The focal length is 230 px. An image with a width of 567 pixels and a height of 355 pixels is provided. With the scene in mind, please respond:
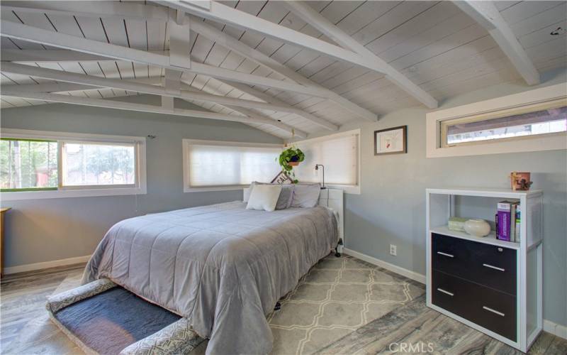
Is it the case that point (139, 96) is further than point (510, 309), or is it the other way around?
point (139, 96)

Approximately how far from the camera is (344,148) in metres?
3.53

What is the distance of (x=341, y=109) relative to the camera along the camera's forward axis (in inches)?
122

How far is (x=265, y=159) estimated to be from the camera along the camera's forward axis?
475 cm

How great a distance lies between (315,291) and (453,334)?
1.18 meters

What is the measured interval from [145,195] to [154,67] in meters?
1.97

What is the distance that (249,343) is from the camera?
1480 millimetres

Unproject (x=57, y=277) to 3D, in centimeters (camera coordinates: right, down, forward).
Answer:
(-279, 124, 280)

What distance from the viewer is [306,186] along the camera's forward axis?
11.5 ft

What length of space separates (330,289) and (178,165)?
3.12 m

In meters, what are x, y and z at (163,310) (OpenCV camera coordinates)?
(-1.01, 1.12, 1.92)

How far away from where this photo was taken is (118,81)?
2297 millimetres

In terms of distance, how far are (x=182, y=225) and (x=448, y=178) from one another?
268 centimetres

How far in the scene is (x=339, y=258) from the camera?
3.32 m

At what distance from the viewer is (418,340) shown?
1.70 metres

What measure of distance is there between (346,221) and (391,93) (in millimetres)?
1882

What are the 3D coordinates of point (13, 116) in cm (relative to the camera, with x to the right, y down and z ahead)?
(-346, -78, 291)

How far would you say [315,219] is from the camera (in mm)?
2871

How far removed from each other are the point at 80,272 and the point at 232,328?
2.75m

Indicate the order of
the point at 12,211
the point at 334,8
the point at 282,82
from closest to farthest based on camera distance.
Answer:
1. the point at 334,8
2. the point at 282,82
3. the point at 12,211

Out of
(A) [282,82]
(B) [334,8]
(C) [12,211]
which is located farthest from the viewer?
(C) [12,211]

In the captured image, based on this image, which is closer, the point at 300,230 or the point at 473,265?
the point at 473,265

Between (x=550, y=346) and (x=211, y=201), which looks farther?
(x=211, y=201)
